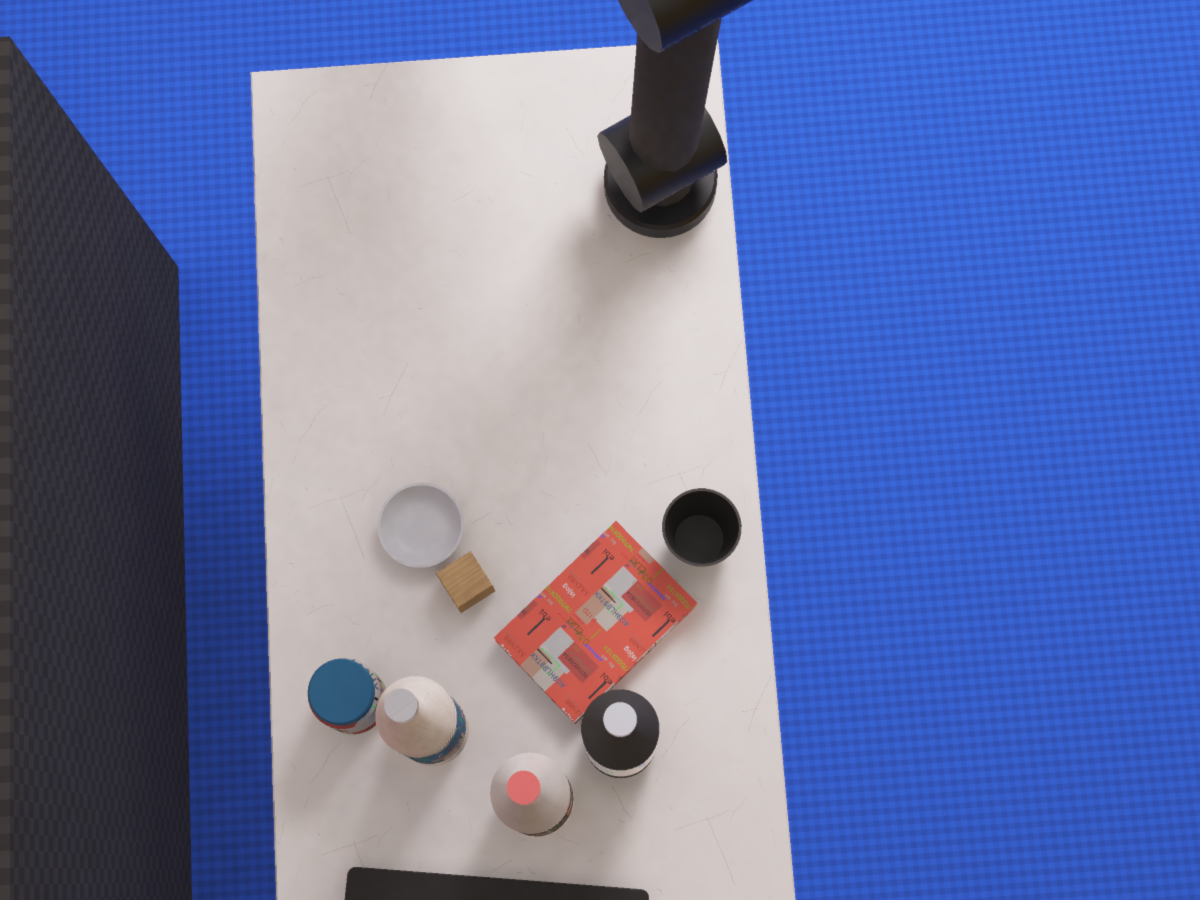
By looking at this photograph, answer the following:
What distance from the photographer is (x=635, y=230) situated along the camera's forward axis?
211.6 cm

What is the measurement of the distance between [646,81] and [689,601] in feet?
1.845

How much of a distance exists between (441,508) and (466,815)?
0.330 metres

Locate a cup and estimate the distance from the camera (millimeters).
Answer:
(701, 527), 2047 millimeters

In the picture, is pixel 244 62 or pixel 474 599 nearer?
pixel 474 599

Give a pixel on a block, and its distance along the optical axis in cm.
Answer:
(465,582), 199.7 cm

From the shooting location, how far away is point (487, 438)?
2076 mm

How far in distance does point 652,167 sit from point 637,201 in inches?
2.04

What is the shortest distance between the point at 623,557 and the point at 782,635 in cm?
75.3

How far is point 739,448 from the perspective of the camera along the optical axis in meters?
2.070

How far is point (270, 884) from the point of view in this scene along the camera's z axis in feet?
8.694

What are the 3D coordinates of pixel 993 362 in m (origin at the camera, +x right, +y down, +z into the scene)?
(0.584, -0.130, 2.803)

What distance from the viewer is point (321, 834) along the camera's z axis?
1.984 metres

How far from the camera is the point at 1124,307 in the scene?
2819 mm

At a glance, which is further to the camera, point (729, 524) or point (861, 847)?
point (861, 847)

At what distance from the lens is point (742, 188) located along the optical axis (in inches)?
112.93

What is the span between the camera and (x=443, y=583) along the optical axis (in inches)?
78.61

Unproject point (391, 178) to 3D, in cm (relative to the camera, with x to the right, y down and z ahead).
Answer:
(-23.7, -30.8, 214.5)
